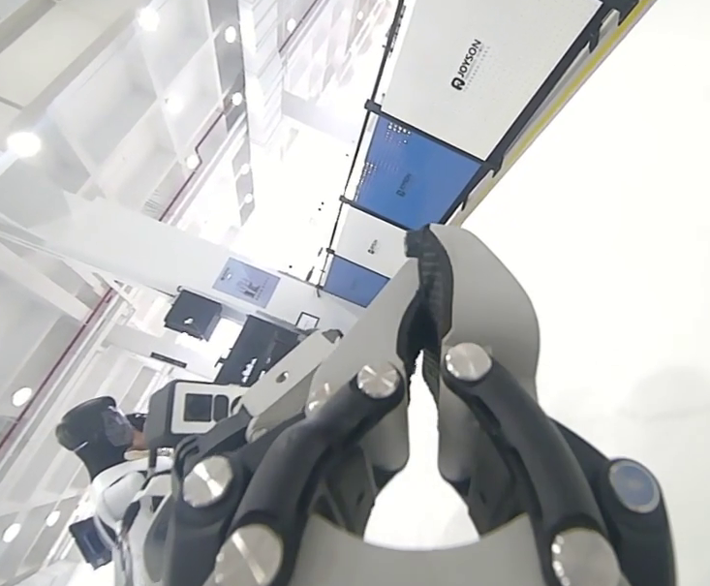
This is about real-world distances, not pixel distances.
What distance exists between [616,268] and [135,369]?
9.236 m

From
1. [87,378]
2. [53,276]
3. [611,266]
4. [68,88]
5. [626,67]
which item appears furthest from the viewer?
[87,378]

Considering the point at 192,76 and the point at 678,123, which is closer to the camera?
the point at 678,123

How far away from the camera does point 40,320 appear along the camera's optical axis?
310.49 inches

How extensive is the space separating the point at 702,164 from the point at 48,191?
6.563 m

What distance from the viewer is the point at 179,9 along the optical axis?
703.5 centimetres

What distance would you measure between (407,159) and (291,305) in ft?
9.955

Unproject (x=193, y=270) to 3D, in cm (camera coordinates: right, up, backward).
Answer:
(-186.0, 31.9, -575.7)

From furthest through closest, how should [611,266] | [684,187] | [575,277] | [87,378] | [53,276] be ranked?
1. [87,378]
2. [53,276]
3. [575,277]
4. [611,266]
5. [684,187]

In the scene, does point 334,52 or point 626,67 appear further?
point 334,52

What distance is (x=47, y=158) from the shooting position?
6.483 m

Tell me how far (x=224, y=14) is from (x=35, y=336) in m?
6.183

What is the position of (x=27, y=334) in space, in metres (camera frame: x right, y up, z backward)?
(-4.907, -0.580, -7.815)

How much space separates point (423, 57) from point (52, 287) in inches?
279.42

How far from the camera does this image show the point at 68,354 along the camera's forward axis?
810.4cm

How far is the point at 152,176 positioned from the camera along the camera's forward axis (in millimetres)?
8033

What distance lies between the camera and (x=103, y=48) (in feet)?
20.264

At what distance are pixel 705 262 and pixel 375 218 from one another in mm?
4145

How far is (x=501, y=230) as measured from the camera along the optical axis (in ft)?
1.537

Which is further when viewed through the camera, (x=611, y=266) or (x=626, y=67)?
(x=626, y=67)

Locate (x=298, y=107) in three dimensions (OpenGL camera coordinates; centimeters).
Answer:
(-93.3, 363.7, -850.2)

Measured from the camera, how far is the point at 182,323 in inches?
227.97

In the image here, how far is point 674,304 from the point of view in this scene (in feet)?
0.581
